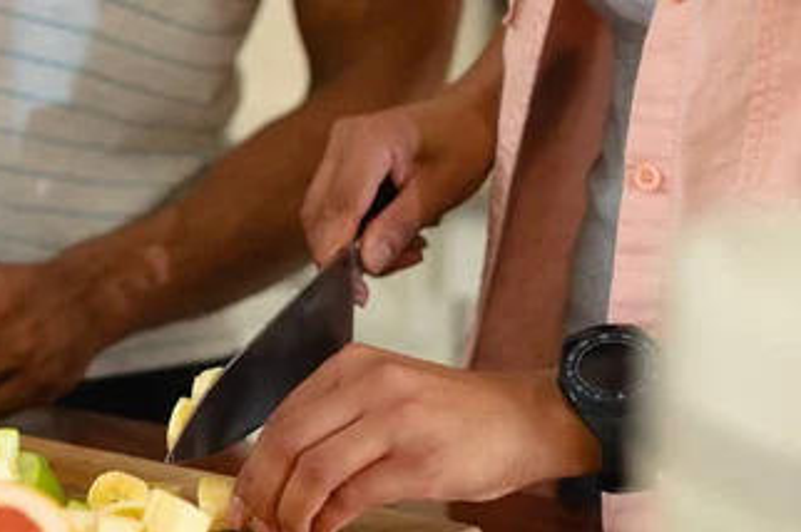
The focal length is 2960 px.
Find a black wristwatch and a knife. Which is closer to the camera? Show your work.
Black wristwatch: at (610, 394), depth ~ 135.5 cm
Knife: at (282, 351), depth ~ 149.8 cm
Compare the depths: 135.5 < 149.8
Answer: black wristwatch
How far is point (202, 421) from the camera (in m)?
1.488
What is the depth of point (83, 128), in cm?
189.6
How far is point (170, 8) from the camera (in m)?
1.868
